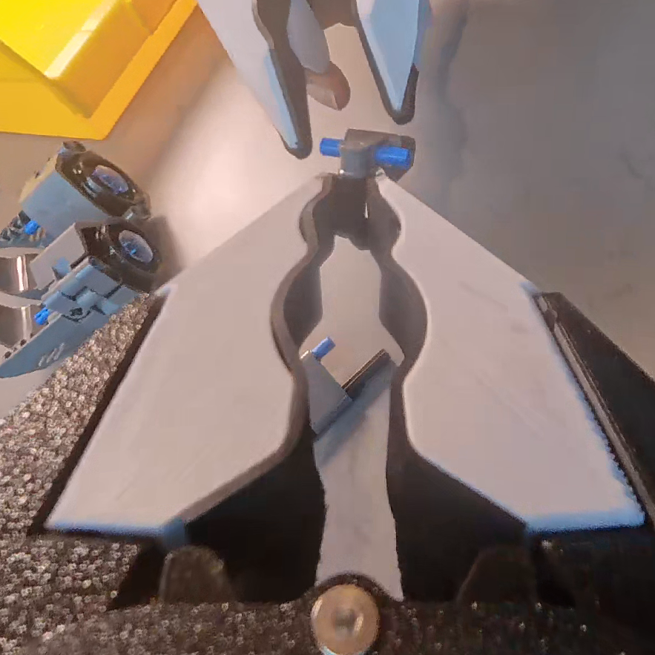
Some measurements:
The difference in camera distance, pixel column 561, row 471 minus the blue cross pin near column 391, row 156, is -7.5 cm.
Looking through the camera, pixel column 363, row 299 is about 22.3 cm away.
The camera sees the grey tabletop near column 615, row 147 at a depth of 20.8 cm.
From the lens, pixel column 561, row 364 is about 8.4 cm away.
